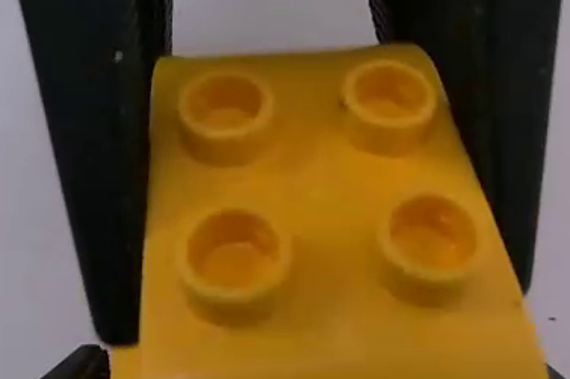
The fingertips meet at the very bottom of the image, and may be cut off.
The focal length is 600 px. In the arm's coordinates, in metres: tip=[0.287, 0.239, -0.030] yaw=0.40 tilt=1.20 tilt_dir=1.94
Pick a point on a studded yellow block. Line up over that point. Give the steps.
Studded yellow block: at (315, 177)
Going straight down, the gripper lands at: (299, 378)
Error right in the picture ≈ -0.001 m
Error up in the picture ≈ 0.000 m
Picture right, in the arm's axes = (cos(yaw), sin(yaw)) = (cos(0.40), sin(0.40)) = (0.921, 0.389)
Picture up, in the arm's axes = (-sin(yaw), cos(yaw)) = (-0.389, 0.921)
Move = error right × picture right + error up × picture up = -0.001 × (0.921, 0.389) + 0.000 × (-0.389, 0.921) = (-0.001, 0.000) m
Target = tip + move = (0.287, 0.239) + (-0.001, 0.000) = (0.286, 0.239) m
Distance to move = √((-0.001)² + 0.000²) = 0.001 m
Lined up before moving (within 0.02 m)? 0.001 < 0.02, so yes
